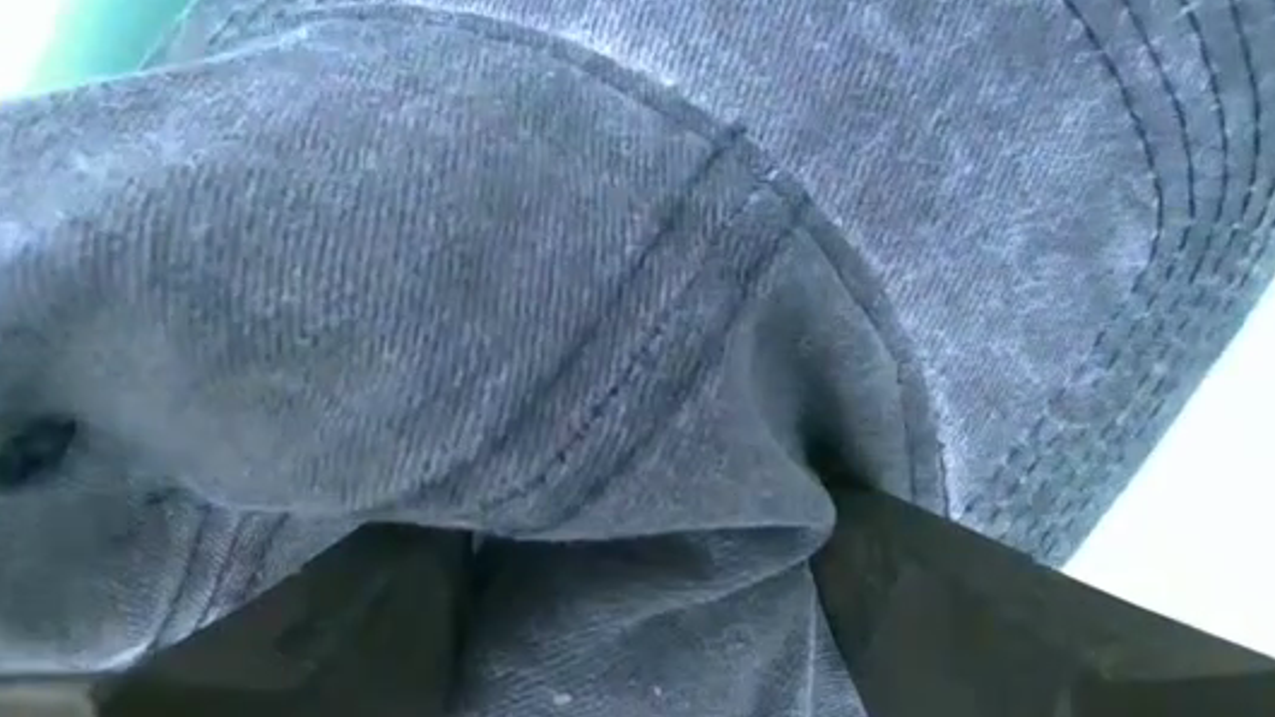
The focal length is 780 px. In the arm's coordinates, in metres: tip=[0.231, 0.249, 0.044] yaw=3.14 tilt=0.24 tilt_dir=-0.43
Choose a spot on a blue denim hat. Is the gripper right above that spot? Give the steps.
Blue denim hat: pixel (501, 280)
Where the gripper would land: (629, 495)
Offset right in the image ≈ -0.010 m
Offset up in the image ≈ 0.034 m
Image right, in the arm's axes = (cos(yaw), sin(yaw)) = (cos(3.14), sin(3.14)) = (-1.000, 0.002)
Image up, in the arm's axes = (-sin(yaw), cos(yaw)) = (-0.002, -1.000)
Move = offset right × image right + offset up × image up = -0.010 × (-1.000, 0.002) + 0.034 × (-0.002, -1.000) = (0.010, -0.034) m
Target = tip + move = (0.231, 0.249) + (0.010, -0.034) = (0.241, 0.215) m
Length of the move = √(0.010² + (-0.034)²) = 0.035 m
Lined up (within 0.02 m)? 0.035 ≥ 0.02, so no
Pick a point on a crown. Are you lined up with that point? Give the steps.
Crown: pixel (621, 518)
Where the gripper would land: (629, 495)
Offset right in the image ≈ 0.002 m
Offset up in the image ≈ 0.008 m (as if seen from straight overhead; perspective puts the point's pixel below the landing spot)
Image right, in the arm's axes = (cos(yaw), sin(yaw)) = (cos(3.14), sin(3.14)) = (-1.000, 0.002)
Image up, in the arm's axes = (-sin(yaw), cos(yaw)) = (-0.002, -1.000)
Move = offset right × image right + offset up × image up = 0.002 × (-1.000, 0.002) + 0.008 × (-0.002, -1.000) = (-0.002, -0.008) m
Target = tip + move = (0.231, 0.249) + (-0.002, -0.008) = (0.229, 0.241) m
Length of the move = √((-0.002)² + (-0.008)²) = 0.008 m
Lined up (within 0.02 m)? 0.008 < 0.02, so yes
